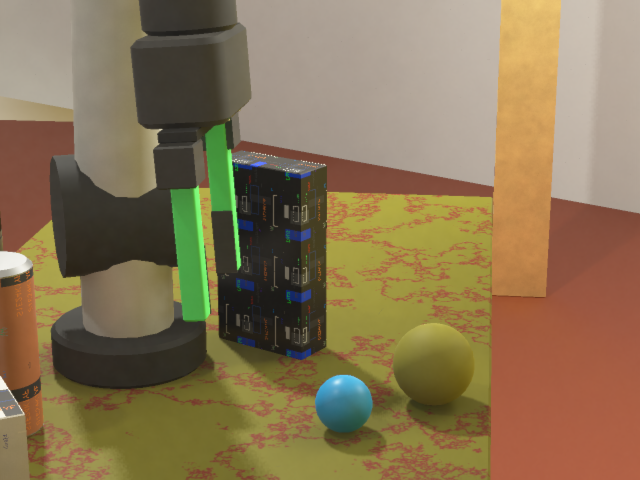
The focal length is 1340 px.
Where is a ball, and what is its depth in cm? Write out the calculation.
Pixel: (343, 403)
Edge pixels: (343, 375), (343, 432)
Apparent size = 432 − 375 = 57 px
Actual size ≈ 4.2 cm
Depth = focal length × actual size / apparent size = 1340 × 4.2 / 57 = 98.7 cm
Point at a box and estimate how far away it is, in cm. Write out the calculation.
Pixel: (277, 257)
Edge pixels: (272, 156), (272, 351)
Apparent size = 351 − 156 = 195 px
Actual size ≈ 16.8 cm
Depth = focal length × actual size / apparent size = 1340 × 16.8 / 195 = 115.4 cm
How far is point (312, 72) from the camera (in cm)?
489.8
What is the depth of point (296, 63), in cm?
493.4
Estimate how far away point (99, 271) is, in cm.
107.8
